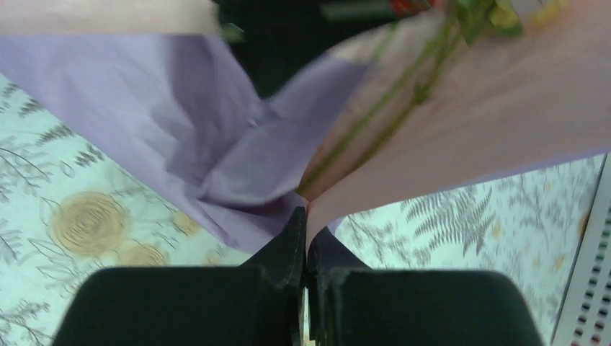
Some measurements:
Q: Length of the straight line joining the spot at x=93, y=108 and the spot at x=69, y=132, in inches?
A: Around 0.9 in.
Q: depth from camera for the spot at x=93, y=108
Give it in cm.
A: Around 18.5 cm.
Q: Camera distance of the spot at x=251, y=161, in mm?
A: Around 215 mm.
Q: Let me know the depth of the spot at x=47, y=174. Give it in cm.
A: Around 18.4 cm.
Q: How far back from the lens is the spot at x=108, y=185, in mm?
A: Around 196 mm.
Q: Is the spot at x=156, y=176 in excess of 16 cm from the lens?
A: Yes.
